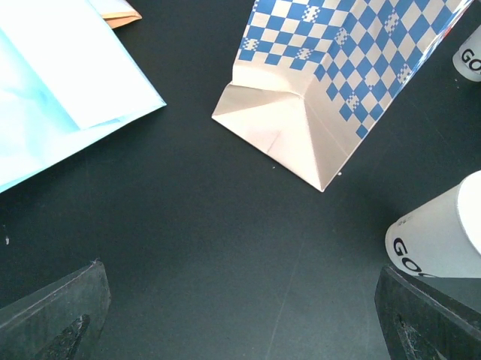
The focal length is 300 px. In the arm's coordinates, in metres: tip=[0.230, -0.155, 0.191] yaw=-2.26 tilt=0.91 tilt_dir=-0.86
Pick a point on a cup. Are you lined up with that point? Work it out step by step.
Cup: at (433, 241)
Where the gripper would land if lowered straight down: (201, 306)
Gap right in the picture ≈ 0.187 m
Gap up in the picture ≈ 0.050 m
Picture right, in the arm's axes = (cos(yaw), sin(yaw)) = (cos(-2.26), sin(-2.26)) = (-0.636, -0.772)
Picture up, in the arm's axes = (-sin(yaw), cos(yaw)) = (0.772, -0.636)
Move = gap right × picture right + gap up × picture up = 0.187 × (-0.636, -0.772) + 0.050 × (0.772, -0.636) = (-0.080, -0.176) m
New position = tip + move = (0.230, -0.155) + (-0.080, -0.176) = (0.150, -0.331) m
Distance to move = √((-0.080)² + (-0.176)²) = 0.193 m
Lined up (within 0.02 m)? 0.193 ≥ 0.02, so no
